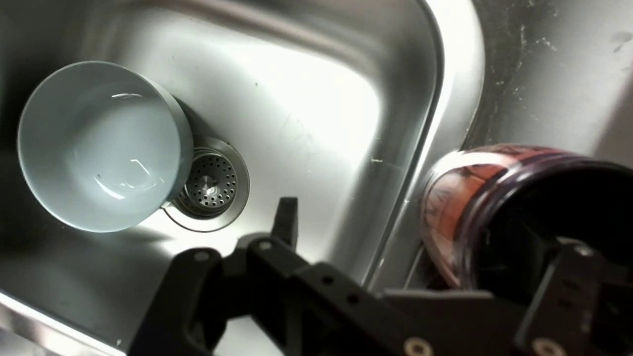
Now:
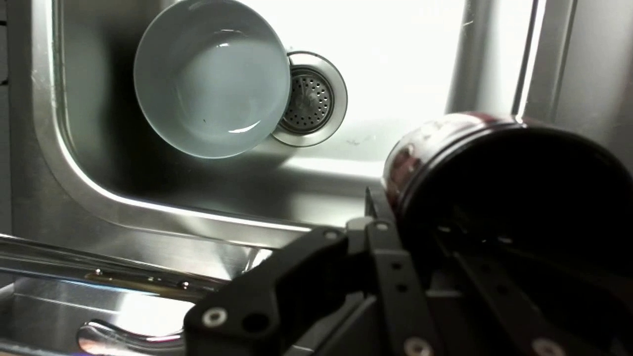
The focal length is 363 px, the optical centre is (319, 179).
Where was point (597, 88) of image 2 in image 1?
hidden
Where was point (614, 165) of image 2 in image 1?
moved
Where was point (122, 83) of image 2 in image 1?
[14, 125]
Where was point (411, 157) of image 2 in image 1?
moved
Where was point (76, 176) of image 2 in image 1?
out of view
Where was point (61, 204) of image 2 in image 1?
out of view
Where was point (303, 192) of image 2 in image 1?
hidden
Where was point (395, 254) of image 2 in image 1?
on the gripper
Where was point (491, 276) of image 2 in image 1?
on the gripper
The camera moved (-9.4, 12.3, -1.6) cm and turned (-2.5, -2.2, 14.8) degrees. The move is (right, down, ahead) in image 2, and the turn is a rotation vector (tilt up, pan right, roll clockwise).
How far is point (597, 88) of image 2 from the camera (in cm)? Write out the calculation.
Same point in image 1: hidden, so can't triangulate
Depth by eye ≈ 35.2 cm
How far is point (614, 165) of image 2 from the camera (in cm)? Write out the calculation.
Same point in image 1: it moved, so can't triangulate
Depth by eye ≈ 13.8 cm
